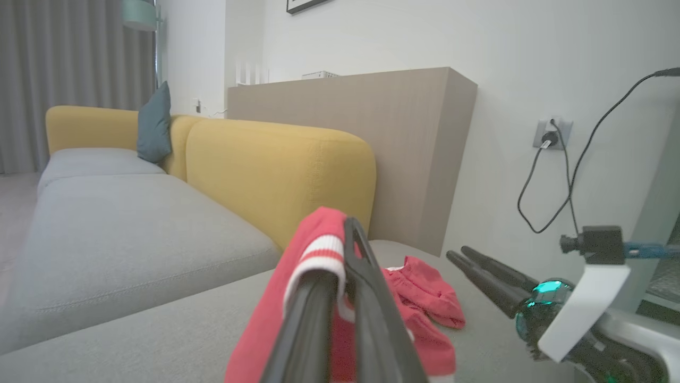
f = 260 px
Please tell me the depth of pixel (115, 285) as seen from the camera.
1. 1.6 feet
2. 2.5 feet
1.
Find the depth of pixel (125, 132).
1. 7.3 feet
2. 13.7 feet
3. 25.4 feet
1.
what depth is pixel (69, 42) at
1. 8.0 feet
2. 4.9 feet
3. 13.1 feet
1.
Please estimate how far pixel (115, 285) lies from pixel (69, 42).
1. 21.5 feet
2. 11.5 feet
2.
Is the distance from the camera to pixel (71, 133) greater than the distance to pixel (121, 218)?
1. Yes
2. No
1.
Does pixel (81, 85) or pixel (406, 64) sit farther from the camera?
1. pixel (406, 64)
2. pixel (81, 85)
2.
